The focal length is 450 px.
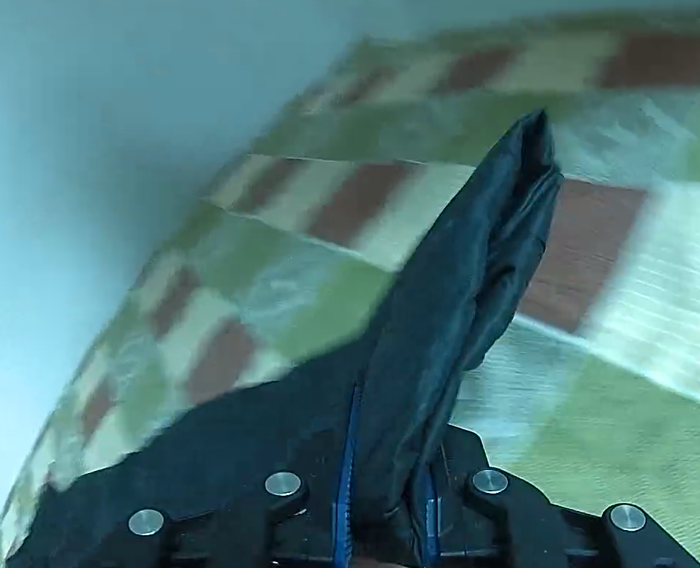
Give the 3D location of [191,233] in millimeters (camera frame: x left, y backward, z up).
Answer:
(261, -701, 83)

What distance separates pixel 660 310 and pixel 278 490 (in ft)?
0.640

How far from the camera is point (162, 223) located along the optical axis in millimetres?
773

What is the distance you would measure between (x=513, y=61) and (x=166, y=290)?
54.9cm

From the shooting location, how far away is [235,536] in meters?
0.064

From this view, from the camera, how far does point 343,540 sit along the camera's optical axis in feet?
0.217

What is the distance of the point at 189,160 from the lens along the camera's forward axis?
2.517 ft

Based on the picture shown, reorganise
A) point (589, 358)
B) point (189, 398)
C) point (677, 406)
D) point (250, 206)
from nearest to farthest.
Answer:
1. point (677, 406)
2. point (589, 358)
3. point (189, 398)
4. point (250, 206)

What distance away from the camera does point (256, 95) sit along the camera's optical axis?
0.789 metres

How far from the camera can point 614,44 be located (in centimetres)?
33.0

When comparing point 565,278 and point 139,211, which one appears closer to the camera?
point 565,278

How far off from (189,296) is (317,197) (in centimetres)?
21.5

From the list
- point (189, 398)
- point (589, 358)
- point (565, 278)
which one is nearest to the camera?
point (589, 358)

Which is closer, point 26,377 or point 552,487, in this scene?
point 552,487

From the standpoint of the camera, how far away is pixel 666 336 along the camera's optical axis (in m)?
0.171

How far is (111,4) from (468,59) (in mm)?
635

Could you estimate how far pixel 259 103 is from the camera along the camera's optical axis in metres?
0.795

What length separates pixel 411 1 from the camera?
606 millimetres

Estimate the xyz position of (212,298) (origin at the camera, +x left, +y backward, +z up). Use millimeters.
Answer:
(161, -508, -17)

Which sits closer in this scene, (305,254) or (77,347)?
(305,254)

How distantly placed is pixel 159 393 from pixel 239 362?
0.146 m

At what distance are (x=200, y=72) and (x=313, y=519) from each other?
2.721ft

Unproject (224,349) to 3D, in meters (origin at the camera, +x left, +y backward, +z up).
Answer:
(0.123, -0.427, -0.064)
